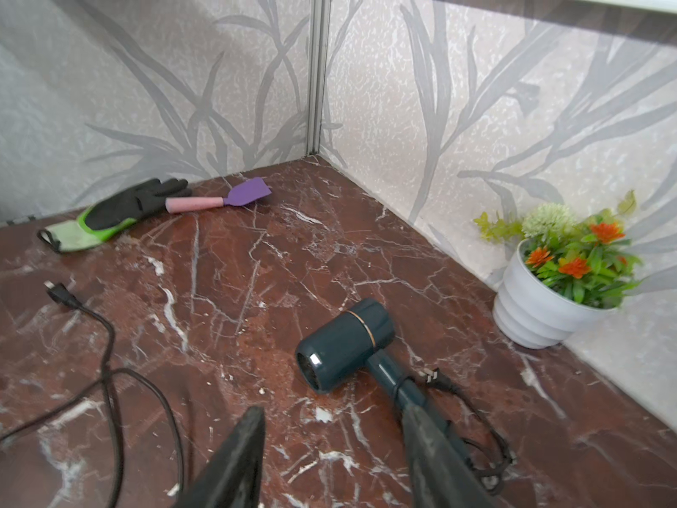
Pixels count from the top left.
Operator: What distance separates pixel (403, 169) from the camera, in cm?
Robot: about 64.0 centimeters
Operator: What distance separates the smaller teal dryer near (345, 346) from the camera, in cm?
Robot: about 33.5 centimeters
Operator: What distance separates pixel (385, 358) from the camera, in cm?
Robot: about 35.0 centimeters
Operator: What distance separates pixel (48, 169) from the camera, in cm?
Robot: about 53.7 centimeters
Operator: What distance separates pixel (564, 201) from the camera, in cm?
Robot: about 42.9 centimeters
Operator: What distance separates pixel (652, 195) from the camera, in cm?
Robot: about 35.8 centimeters
